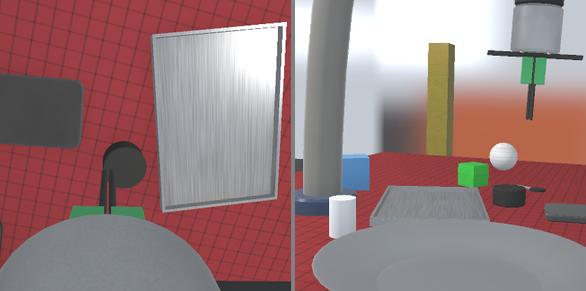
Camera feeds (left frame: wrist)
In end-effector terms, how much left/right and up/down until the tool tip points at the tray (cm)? right by 12.1 / up by 2.5
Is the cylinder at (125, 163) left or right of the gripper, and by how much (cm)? right by 1.7
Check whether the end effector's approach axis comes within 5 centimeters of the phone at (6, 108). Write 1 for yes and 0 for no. 0
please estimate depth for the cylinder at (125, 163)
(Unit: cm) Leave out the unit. 25.7
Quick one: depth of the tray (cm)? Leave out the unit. 27.4
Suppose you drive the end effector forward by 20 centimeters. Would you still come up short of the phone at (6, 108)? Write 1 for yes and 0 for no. 0
